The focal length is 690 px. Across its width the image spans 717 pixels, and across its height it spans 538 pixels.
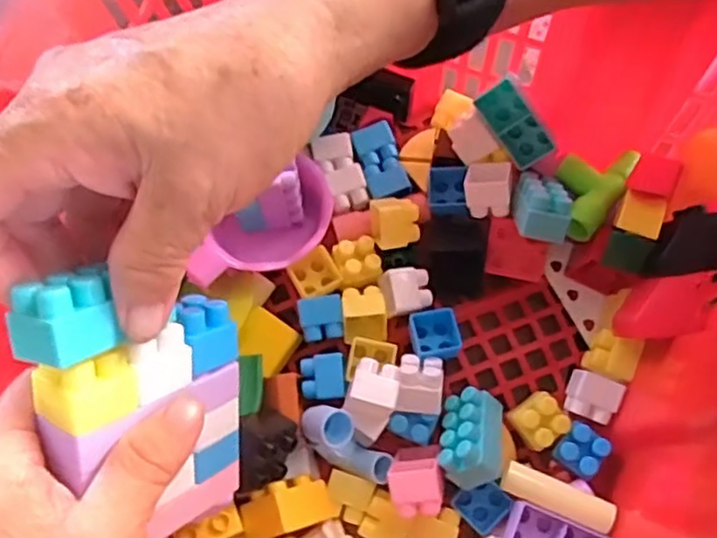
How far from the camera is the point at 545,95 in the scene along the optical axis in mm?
389

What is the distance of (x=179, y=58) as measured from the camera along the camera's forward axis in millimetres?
189

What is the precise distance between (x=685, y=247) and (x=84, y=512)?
296 mm

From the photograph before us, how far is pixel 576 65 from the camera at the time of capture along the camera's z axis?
0.366 metres

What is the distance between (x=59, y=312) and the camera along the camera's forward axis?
204 millimetres

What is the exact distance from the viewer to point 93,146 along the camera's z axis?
0.618ft

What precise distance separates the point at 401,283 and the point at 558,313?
91mm

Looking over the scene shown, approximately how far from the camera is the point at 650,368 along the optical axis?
34.4cm

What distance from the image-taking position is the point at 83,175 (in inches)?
7.60

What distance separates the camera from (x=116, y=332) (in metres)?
0.219

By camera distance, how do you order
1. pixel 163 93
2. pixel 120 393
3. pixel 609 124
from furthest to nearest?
pixel 609 124 → pixel 120 393 → pixel 163 93

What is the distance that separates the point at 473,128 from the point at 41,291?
9.85 inches

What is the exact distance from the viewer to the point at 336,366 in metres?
0.369

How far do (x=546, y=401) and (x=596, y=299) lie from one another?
70 mm

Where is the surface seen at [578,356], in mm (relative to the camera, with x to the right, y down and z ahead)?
(123, 49, 384)

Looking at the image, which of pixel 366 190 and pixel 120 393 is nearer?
pixel 120 393

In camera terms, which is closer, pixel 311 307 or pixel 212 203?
pixel 212 203

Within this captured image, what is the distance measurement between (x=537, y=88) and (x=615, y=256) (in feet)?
0.340

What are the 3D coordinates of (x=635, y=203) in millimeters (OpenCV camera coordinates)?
(138, -33, 345)

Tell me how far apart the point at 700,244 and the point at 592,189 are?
0.061 m

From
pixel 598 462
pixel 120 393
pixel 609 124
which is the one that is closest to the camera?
pixel 120 393

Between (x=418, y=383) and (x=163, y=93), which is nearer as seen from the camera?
(x=163, y=93)

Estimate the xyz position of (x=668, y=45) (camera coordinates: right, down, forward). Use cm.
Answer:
(15.0, -10.7, 33.6)
